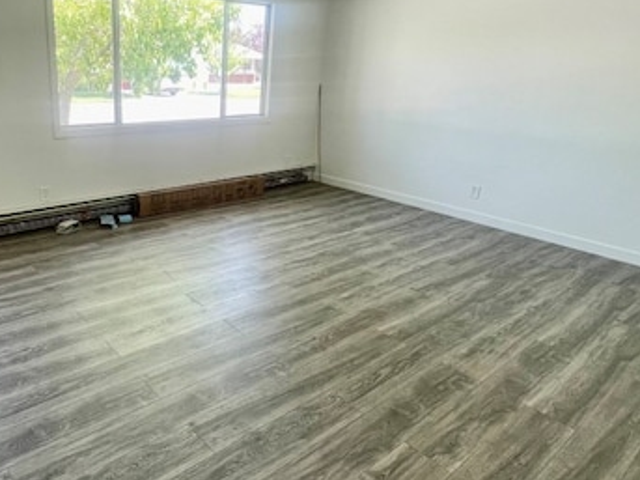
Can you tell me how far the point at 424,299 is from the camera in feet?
11.2

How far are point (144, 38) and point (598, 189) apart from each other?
4.13m

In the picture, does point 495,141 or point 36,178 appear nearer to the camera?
point 36,178

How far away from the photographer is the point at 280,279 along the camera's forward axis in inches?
136

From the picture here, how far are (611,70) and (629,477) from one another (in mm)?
3212

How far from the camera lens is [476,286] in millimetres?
3719

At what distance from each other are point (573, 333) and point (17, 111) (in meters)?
4.21

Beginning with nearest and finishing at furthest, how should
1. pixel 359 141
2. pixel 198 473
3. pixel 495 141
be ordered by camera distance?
pixel 198 473 < pixel 495 141 < pixel 359 141

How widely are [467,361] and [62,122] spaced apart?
355cm

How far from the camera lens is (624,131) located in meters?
4.33

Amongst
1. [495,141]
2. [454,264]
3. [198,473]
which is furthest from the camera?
[495,141]

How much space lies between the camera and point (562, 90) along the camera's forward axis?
4.51 metres

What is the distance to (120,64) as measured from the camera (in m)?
4.05

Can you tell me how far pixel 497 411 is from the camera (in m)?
2.43

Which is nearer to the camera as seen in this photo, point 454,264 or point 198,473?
point 198,473

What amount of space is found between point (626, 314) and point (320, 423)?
236cm

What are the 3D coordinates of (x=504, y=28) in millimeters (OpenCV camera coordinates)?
(1544, -1889, 4660)

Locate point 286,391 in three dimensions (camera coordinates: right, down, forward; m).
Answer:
(-0.19, 0.70, 2.31)

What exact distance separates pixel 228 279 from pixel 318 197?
2536mm

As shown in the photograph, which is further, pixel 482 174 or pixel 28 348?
pixel 482 174

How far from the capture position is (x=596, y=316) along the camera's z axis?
3.49 m

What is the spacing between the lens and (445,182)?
17.6ft

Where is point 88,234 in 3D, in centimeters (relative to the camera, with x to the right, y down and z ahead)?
(-204, -5, 386)
